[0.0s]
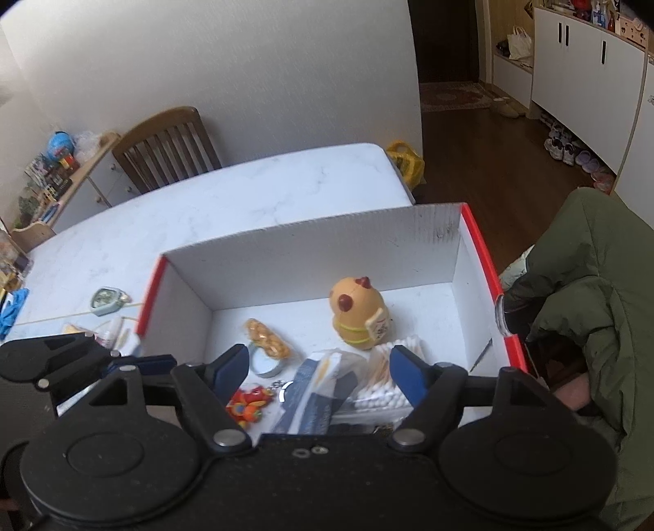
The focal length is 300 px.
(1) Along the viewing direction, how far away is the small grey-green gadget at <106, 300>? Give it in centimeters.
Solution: about 38.5 centimeters
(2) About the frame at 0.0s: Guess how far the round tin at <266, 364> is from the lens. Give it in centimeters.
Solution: about 27.9 centimeters
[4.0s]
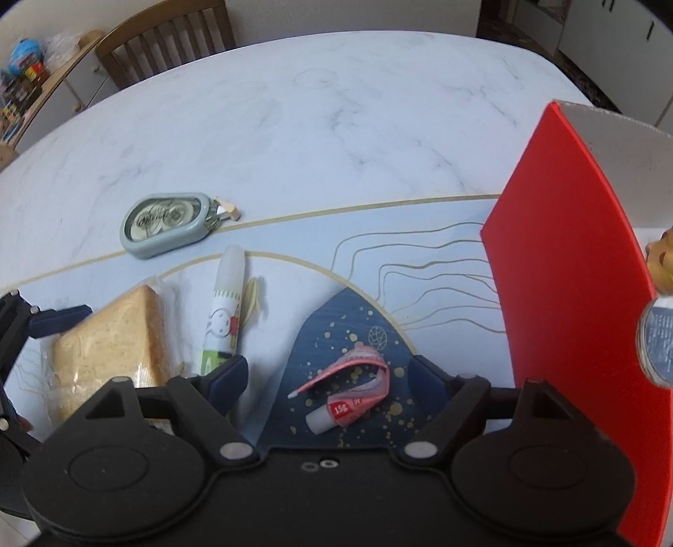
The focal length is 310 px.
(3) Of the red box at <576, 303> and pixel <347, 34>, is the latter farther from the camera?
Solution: yes
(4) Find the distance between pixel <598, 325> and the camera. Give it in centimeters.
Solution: about 8.0 centimeters
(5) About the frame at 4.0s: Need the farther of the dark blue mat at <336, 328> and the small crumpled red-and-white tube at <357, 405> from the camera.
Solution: the dark blue mat
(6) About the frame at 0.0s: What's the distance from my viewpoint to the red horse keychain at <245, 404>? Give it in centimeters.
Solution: about 25.2 centimeters
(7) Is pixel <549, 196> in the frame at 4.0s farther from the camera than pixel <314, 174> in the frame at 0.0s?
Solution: no
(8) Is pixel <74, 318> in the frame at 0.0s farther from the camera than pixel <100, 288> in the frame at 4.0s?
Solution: yes
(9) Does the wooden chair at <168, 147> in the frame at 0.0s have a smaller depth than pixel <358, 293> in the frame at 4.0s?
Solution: no
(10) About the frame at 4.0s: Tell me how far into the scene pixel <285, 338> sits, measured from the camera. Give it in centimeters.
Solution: about 17.0 centimeters
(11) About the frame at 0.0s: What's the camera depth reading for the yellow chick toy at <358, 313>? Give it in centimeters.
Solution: about 22.4 centimeters
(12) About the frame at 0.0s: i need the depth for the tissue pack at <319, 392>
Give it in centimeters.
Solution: about 18.9 centimeters
